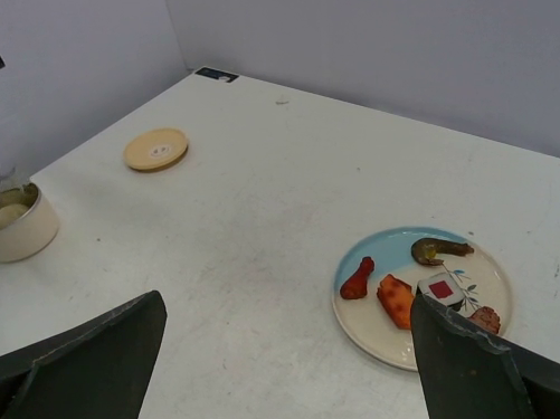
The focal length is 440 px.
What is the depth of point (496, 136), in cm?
71.8
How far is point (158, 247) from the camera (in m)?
0.62
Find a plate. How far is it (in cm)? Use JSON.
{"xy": [364, 321], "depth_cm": 49.9}
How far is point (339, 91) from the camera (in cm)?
84.4
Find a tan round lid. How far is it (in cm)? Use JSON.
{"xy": [155, 149], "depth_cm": 77.1}
